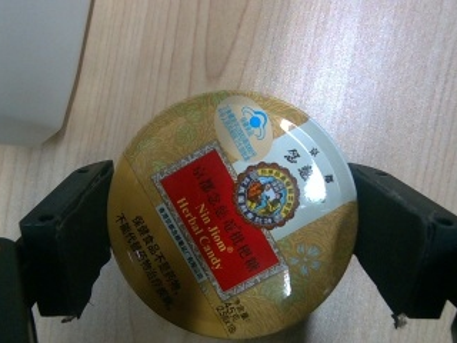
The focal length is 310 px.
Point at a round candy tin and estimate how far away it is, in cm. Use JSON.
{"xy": [233, 217], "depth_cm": 8.1}
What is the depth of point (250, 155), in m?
0.079
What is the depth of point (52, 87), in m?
0.095
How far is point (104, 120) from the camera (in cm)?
11.4
